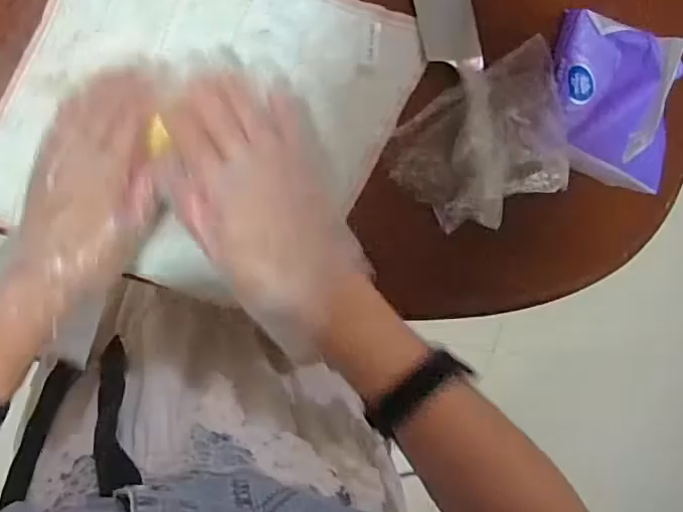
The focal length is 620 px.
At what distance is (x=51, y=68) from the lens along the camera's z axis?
388 mm

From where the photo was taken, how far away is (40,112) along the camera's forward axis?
39.4 centimetres

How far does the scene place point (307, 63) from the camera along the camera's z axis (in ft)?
1.412

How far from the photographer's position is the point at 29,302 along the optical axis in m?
0.332

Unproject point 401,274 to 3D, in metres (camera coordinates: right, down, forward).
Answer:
(0.047, 0.014, 0.486)

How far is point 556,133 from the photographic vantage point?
432 mm

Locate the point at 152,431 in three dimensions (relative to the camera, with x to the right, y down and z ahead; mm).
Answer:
(-125, 120, 393)

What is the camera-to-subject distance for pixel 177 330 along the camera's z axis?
21.27 inches

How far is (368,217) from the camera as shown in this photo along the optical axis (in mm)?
468

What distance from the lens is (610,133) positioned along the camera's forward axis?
428 mm

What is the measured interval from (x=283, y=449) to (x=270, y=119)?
0.222m

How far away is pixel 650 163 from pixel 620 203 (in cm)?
8.1

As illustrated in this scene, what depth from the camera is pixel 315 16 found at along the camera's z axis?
1.396 ft

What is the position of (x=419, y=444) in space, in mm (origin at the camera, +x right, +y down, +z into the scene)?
(50, 114, 362)
